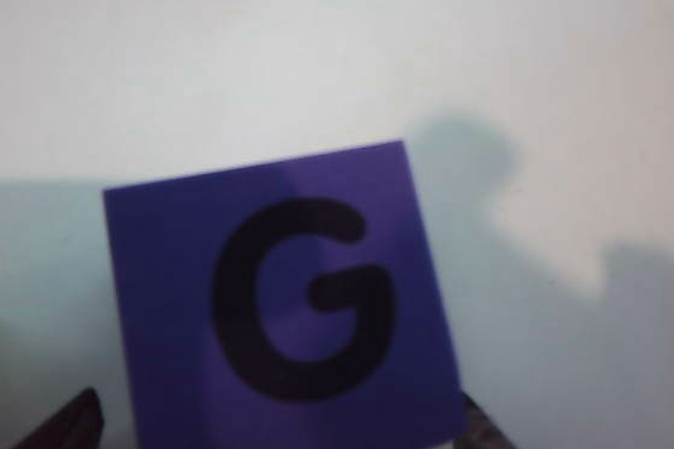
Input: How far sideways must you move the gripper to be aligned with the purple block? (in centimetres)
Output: 0.3 centimeters to the right or so.
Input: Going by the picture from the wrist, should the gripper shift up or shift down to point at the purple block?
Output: Move the hand up.
